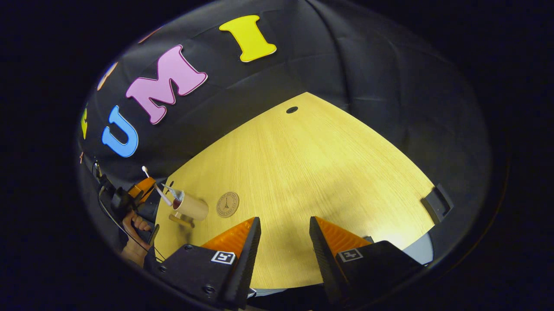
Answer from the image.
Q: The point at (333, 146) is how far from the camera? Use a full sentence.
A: The z-distance from the camera to the point at (333, 146) is 31.6 cm.
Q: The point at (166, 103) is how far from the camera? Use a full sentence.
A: The z-distance from the camera to the point at (166, 103) is 42.1 cm.
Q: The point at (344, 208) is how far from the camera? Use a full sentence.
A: The z-distance from the camera to the point at (344, 208) is 21.1 cm.
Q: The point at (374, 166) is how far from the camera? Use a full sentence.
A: The z-distance from the camera to the point at (374, 166) is 23.0 cm.
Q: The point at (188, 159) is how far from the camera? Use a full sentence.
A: The z-distance from the camera to the point at (188, 159) is 71.2 cm.
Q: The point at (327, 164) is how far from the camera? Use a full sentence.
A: The z-distance from the camera to the point at (327, 164) is 29.2 cm.
